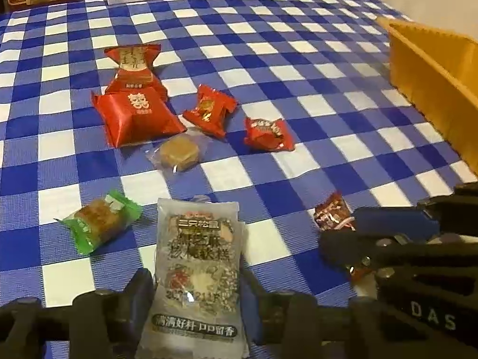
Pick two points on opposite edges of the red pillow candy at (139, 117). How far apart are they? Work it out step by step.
Physical size: about 3.6 cm
Edges: (132, 91), (145, 141)
Size in pixels = sqrt((145 - 132)^2 + (141 - 91)^2) = 52 px
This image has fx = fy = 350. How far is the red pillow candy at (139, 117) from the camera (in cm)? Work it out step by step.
Depth = focal length * physical size / size in pixels = 350 * 3.6 / 52 = 24.2 cm
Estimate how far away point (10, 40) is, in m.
0.353
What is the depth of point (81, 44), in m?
0.350
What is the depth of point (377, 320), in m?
0.078
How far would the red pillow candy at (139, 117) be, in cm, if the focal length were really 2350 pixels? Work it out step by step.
Depth = focal length * physical size / size in pixels = 2350 * 3.6 / 52 = 162.7 cm
